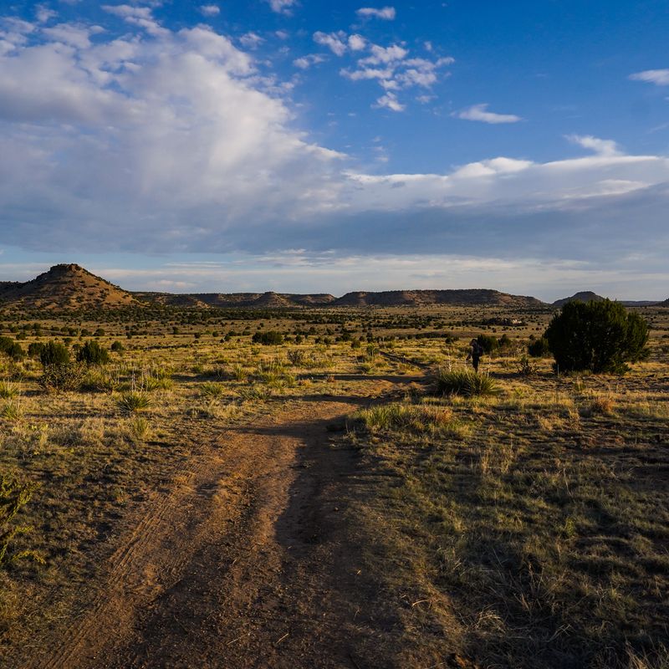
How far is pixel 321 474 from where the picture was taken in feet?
28.9

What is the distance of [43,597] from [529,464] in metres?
7.26

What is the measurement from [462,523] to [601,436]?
18.1 feet

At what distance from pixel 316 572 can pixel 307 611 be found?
2.39 ft

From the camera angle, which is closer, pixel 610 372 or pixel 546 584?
pixel 546 584

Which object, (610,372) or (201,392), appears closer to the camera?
(201,392)

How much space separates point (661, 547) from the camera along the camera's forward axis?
5527mm

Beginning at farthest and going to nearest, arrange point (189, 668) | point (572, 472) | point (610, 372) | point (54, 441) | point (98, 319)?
point (98, 319)
point (610, 372)
point (54, 441)
point (572, 472)
point (189, 668)

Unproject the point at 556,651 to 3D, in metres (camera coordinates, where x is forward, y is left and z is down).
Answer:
(4.02, -1.81, 2.58)

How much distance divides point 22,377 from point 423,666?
23.2m

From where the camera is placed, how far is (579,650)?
13.3 feet

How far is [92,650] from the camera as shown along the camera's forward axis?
4168 mm

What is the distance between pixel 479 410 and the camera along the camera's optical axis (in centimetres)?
1349

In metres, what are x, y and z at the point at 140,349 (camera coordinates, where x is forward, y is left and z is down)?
(38.75, 15.19, 1.21)

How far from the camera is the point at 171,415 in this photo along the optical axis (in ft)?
45.5

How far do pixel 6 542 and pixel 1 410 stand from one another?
10.2m

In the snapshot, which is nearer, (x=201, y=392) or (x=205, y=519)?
(x=205, y=519)

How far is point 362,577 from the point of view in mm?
5191

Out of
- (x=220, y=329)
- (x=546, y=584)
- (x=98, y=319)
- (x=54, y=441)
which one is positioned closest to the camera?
(x=546, y=584)

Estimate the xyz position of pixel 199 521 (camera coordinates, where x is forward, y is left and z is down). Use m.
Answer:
(6.70, 1.83, 2.53)

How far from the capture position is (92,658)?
4.07m

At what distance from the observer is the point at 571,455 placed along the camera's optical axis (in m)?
9.02

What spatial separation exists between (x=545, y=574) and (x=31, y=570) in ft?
18.1
